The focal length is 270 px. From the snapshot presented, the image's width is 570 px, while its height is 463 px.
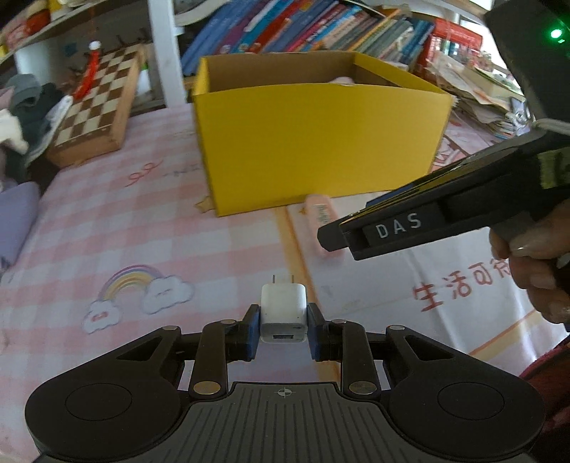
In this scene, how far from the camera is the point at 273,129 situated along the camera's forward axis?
0.189 meters

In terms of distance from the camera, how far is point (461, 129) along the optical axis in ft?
1.420

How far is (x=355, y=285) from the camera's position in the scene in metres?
0.199

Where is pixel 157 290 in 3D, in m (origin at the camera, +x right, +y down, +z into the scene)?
(-0.103, 0.036, 0.193)

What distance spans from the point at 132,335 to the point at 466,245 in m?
0.311

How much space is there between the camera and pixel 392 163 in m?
0.244

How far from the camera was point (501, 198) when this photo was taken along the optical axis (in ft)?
0.225

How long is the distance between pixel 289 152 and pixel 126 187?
0.215 m

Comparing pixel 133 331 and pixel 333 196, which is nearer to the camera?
pixel 133 331

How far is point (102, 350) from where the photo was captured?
156 millimetres

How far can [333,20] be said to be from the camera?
44.0 centimetres

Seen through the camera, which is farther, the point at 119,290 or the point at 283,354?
the point at 119,290

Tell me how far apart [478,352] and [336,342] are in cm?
15.2

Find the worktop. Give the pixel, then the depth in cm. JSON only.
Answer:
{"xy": [107, 228], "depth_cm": 23.8}

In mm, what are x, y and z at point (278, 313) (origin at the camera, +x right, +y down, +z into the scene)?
(-4, 36, 136)

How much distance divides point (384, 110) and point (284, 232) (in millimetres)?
139

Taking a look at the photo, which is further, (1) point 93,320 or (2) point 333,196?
(2) point 333,196

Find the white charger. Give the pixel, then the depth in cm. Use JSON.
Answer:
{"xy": [283, 313], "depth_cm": 13.6}

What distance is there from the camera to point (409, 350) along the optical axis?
0.243 ft
